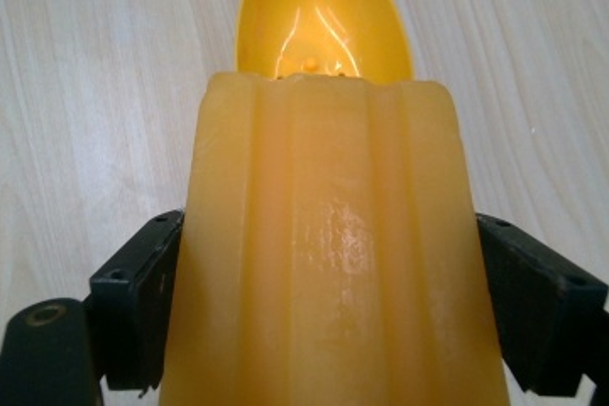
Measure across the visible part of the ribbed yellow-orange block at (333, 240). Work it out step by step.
Real size: about 6.4 cm
Edges: (183, 240), (477, 240)
Apparent size = 477 - 183 = 294 px
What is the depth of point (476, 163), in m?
0.215
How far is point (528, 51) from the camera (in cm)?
22.7
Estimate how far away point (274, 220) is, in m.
0.079
